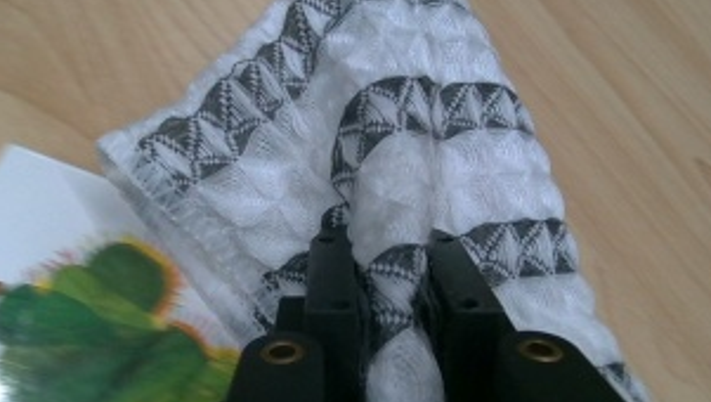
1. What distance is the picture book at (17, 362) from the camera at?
~10.7 cm
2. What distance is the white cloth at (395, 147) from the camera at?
~10.8 cm
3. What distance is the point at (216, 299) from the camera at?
~10.2 cm
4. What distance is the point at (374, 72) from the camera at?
~12.3 cm
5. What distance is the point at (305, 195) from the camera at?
~11.8 cm
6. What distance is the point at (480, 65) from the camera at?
~13.9 cm
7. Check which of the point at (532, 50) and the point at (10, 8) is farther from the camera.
the point at (532, 50)
